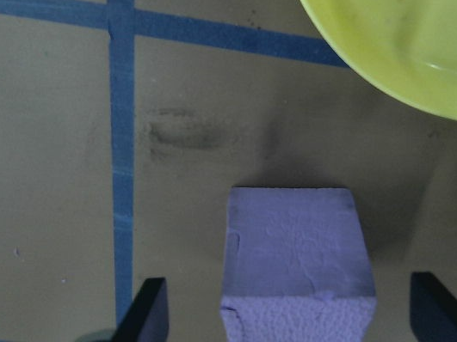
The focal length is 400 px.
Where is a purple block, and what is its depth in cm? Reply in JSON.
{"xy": [297, 255], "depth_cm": 15.6}
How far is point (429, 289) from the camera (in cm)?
13.1
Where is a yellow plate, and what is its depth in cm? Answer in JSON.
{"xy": [426, 7], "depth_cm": 14.4}
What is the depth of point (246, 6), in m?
0.150
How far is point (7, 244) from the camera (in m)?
0.219
